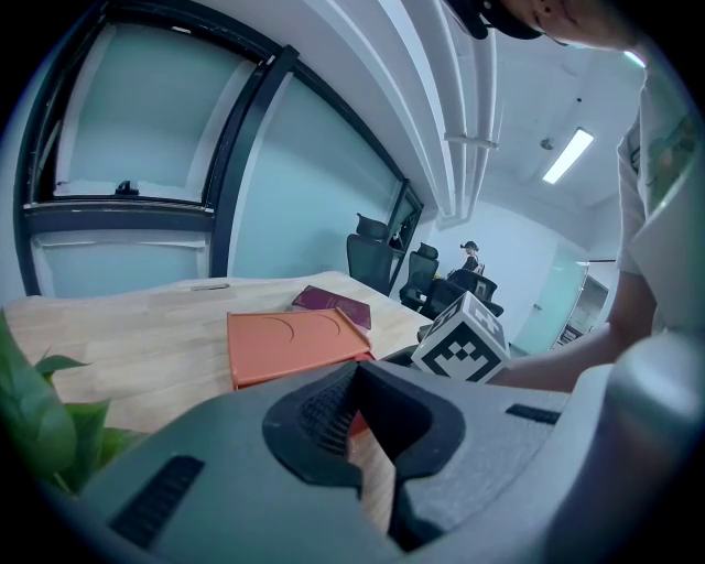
est. distance the box @ (295, 344) to the spot at (390, 165) (centimeters): 178
depth reading for the box @ (295, 344) (centimeters): 26
the spot at (390, 165) range from camera (centimeters): 144
distant one of the spot at (431, 355), the spot at (448, 398): spot at (431, 355)
3D dist the spot at (409, 329) to the spot at (448, 398) (centimeters): 58
the spot at (436, 323) camera range (centimeters): 16
3D distance between the spot at (384, 234) and the spot at (234, 171) (centimeters): 112
